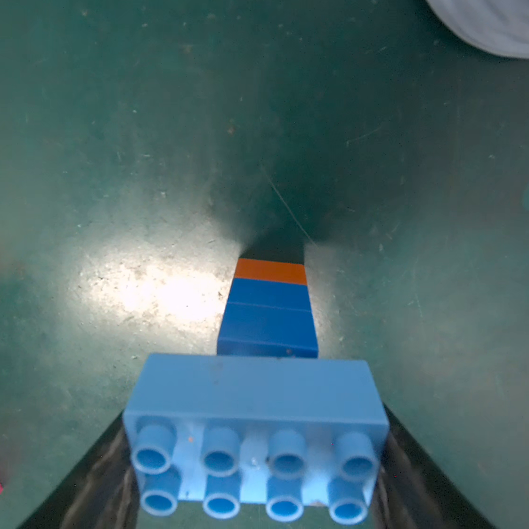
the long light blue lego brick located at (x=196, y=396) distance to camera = 3 inches
